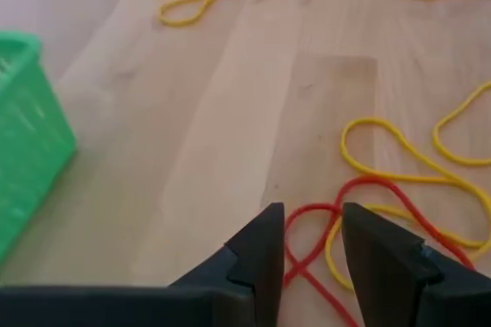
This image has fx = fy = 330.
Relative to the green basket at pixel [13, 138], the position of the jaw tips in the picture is lower.
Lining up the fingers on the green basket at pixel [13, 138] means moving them 11.3 centimeters to the left and 2.2 centimeters up.
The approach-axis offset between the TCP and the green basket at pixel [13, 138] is 2.4 centimeters.
